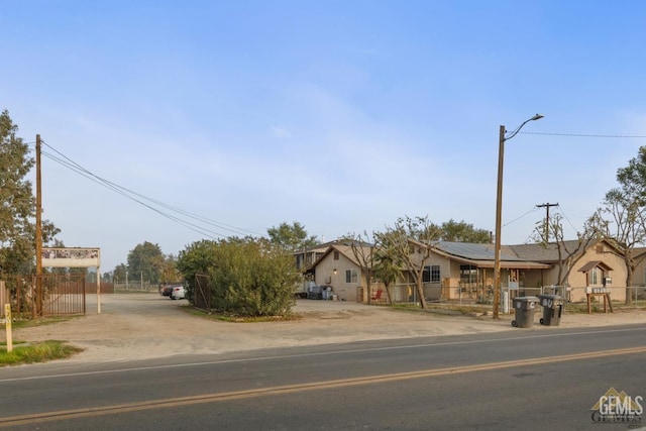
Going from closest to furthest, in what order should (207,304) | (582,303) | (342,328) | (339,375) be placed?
(339,375)
(342,328)
(207,304)
(582,303)

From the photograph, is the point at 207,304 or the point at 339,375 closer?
the point at 339,375

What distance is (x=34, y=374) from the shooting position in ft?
35.8

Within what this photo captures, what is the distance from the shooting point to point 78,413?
7.16 m

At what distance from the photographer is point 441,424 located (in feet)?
20.9

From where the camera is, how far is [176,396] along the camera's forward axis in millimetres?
8141

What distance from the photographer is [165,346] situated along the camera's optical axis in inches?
606

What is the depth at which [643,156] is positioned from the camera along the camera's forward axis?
4075 centimetres

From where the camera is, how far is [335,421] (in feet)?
21.5

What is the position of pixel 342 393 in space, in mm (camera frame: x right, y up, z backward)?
(287, -2595, -8180)

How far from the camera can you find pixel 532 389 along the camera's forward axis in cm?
838

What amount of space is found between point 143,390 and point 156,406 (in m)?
1.39

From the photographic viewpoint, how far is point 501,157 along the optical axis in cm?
2353

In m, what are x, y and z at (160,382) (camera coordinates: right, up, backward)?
(-2.74, -2.82, -9.48)

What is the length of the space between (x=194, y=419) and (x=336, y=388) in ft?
8.36

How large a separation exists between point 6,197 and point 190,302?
1159cm

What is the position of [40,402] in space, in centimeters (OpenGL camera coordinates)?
(-400, -265, -795)

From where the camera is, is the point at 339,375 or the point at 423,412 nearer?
the point at 423,412

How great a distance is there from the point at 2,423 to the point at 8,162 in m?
22.4

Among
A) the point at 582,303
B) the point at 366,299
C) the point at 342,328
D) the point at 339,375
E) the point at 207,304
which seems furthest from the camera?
the point at 366,299

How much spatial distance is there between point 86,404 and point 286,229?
69734mm

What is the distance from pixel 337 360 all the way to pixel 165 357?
4.33 m

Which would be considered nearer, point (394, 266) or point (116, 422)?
point (116, 422)
